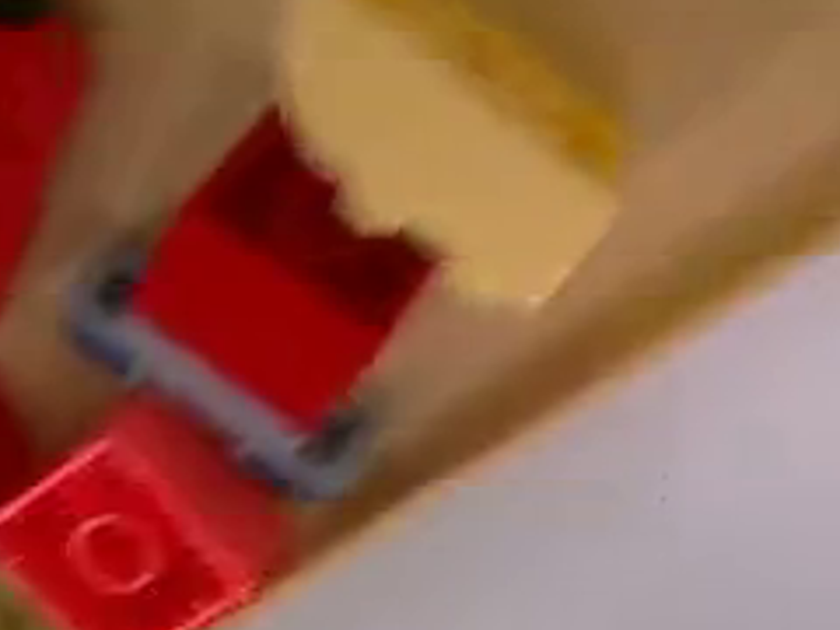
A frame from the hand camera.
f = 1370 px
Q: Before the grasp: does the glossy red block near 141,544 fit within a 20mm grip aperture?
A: no
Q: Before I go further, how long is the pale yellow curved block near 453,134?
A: 46mm
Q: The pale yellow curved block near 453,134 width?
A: 32mm
